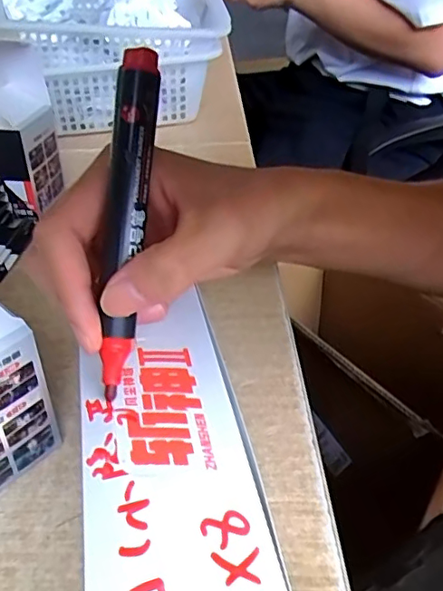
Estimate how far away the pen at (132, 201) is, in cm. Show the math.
Opposite edges: (142, 46), (108, 402)
Real span across the view: about 13.3 cm
Apparent span = sqrt((142 - 108)^2 + (402 - 46)^2) = 358 px
Focal length: about 560 px
Depth = focal length * real span / apparent span = 560 * 13.3 / 358 = 20.8 cm
